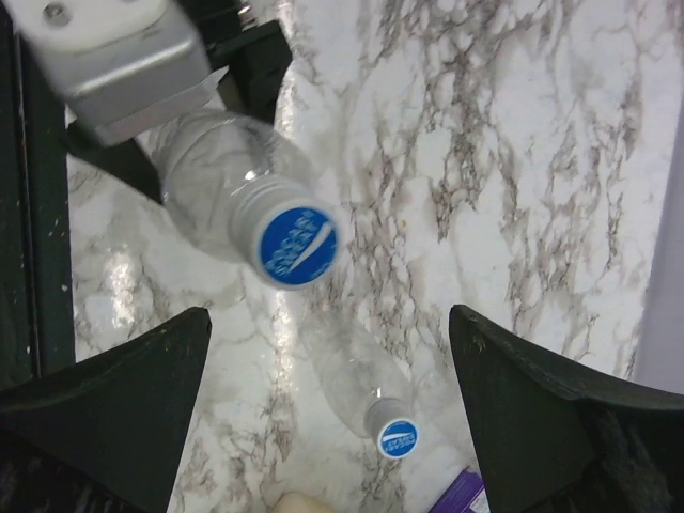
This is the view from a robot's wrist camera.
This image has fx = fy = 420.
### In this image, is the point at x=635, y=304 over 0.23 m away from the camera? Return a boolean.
true

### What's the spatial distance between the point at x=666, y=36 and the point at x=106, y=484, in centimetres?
69.9 cm

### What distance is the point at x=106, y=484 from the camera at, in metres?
0.085 m

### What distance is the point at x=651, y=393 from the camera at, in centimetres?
6.9 cm

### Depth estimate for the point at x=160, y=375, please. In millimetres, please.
110 mm

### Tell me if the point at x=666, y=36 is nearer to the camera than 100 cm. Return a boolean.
true

